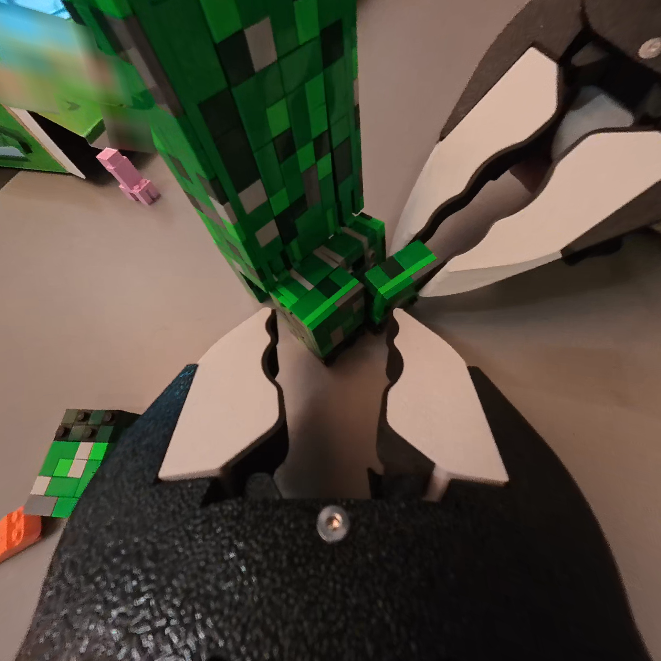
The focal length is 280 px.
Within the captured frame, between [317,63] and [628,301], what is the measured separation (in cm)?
20.0

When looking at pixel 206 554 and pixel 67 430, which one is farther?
pixel 67 430

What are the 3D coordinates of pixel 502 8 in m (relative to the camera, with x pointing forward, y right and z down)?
(0.331, 0.205, -0.384)

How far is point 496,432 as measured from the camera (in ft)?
0.23

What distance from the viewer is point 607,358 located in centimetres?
14.6

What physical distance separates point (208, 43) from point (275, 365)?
90mm

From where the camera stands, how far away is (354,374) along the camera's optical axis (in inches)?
6.22

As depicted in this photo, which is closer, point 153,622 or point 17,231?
point 153,622

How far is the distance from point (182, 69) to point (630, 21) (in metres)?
0.14

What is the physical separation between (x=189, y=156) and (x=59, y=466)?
6.35 inches

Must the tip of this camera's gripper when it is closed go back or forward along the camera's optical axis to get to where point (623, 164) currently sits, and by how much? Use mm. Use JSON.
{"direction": "back", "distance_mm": 49}

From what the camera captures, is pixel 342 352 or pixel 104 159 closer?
pixel 342 352

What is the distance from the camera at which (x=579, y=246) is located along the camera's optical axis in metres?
0.10

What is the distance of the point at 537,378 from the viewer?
14.6cm

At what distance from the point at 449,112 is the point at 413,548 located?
329 mm

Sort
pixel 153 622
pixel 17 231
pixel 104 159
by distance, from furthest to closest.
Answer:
1. pixel 17 231
2. pixel 104 159
3. pixel 153 622

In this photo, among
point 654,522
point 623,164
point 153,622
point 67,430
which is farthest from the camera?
point 67,430

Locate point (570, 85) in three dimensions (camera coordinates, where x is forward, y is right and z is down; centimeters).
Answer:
(10.9, 9.5, -9.7)

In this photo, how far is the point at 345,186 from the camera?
12.5 centimetres

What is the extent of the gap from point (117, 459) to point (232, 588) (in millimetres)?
41

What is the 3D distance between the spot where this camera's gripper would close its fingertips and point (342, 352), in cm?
3.0

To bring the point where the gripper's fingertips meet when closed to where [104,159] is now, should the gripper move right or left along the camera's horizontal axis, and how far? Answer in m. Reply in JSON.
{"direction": "left", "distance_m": 0.177}

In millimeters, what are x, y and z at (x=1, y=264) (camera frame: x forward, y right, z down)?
(233, -276, -55)

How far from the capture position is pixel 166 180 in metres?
0.26

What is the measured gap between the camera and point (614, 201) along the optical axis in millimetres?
97

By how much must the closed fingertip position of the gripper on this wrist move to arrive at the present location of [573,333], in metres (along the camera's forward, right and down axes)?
(0.010, 0.134, 0.011)

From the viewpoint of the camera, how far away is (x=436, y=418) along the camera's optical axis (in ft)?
0.24
